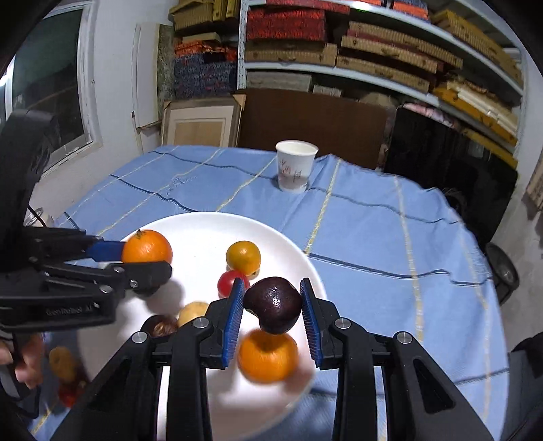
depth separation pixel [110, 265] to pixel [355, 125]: 86.5 cm
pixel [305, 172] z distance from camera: 35.5 cm
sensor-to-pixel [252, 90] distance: 103.0 cm
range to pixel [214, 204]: 34.5 cm
